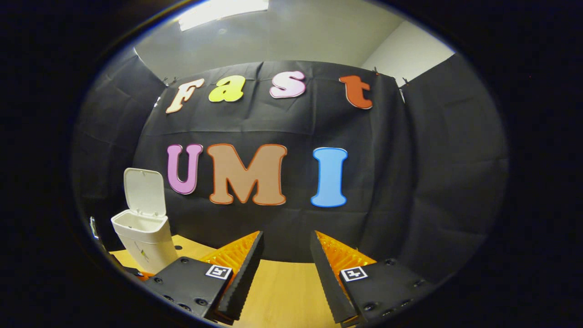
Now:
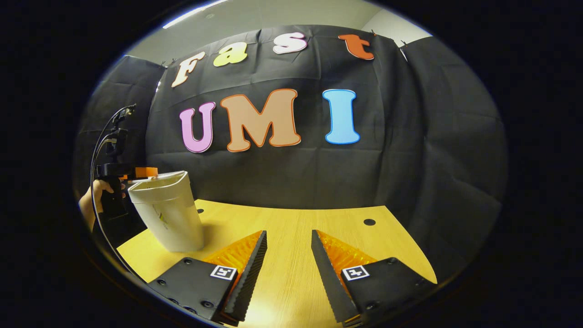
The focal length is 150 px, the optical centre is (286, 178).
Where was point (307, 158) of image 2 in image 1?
[289, 219]
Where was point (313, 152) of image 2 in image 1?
[297, 213]
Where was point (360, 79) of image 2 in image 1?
[354, 135]
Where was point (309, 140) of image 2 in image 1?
[294, 200]
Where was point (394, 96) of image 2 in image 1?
[387, 152]
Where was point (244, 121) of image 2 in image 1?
[229, 175]
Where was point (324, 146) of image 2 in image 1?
[309, 208]
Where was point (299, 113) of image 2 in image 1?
[287, 172]
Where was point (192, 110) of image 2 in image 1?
[180, 147]
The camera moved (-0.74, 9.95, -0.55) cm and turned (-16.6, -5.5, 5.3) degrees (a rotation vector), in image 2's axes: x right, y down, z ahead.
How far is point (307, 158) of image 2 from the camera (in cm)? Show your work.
Same point in image 1: (289, 219)
Lens distortion: too large to triangulate
Depth ≈ 58.8 cm
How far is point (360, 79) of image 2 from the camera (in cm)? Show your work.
Same point in image 1: (354, 135)
Lens distortion: too large to triangulate
Depth ≈ 44.5 cm
